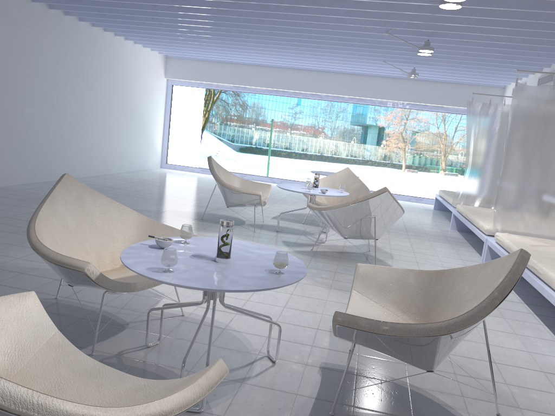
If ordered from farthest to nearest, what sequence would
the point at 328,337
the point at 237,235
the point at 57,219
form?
the point at 237,235
the point at 328,337
the point at 57,219

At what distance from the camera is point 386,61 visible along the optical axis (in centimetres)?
793

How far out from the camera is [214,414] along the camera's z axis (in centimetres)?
190

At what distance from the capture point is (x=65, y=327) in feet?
8.22

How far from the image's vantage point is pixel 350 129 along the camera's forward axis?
11.7 m

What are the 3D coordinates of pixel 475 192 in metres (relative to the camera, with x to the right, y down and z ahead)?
(2.87, -0.23, 6.97)

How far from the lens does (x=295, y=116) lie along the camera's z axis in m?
11.9

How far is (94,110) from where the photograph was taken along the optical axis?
8.17 m

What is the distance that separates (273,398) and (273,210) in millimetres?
4955

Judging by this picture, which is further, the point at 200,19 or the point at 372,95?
the point at 372,95

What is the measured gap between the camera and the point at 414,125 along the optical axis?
37.3ft

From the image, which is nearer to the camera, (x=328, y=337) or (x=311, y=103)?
(x=328, y=337)

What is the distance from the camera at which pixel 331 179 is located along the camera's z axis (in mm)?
6564

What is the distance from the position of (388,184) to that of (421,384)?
964 centimetres

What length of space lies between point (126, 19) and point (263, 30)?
2.04 metres

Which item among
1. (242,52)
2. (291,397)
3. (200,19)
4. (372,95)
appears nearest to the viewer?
(291,397)

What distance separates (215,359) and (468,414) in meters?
1.18

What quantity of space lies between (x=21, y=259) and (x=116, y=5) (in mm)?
4012

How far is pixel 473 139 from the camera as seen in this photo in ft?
22.5

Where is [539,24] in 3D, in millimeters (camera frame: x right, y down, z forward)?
(2691, -1884, 4937)

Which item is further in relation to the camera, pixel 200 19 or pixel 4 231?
pixel 200 19

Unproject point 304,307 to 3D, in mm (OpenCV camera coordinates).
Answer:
(182, 661, 3195)

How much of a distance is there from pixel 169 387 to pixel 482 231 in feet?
15.3
